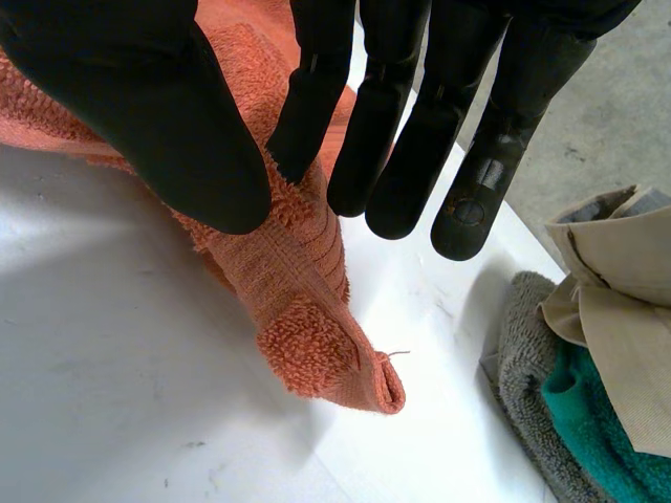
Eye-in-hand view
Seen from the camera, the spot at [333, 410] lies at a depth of 174 millimeters.
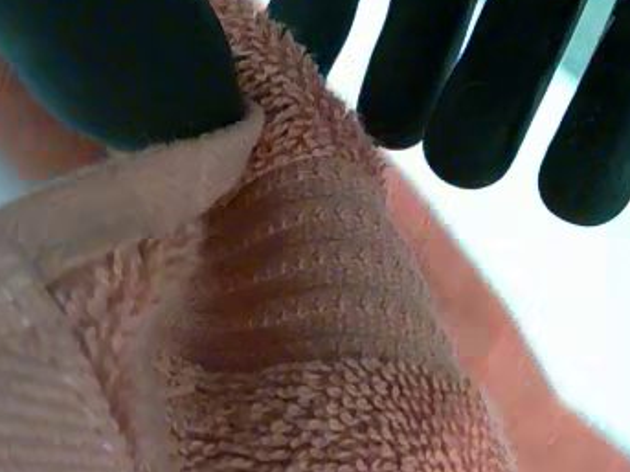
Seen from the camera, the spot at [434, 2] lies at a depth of 130 millimeters.
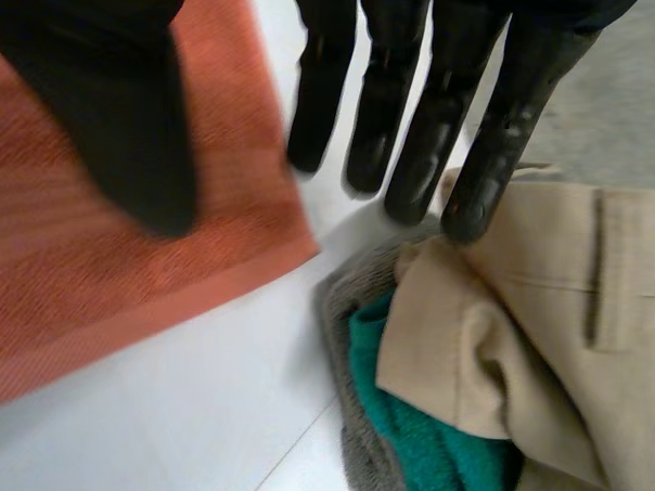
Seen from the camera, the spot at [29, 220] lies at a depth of 153 millimeters.
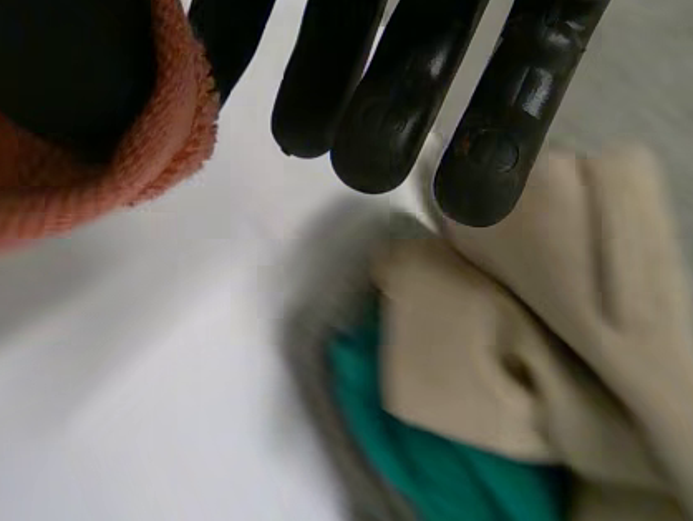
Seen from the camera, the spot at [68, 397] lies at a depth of 213 millimeters.
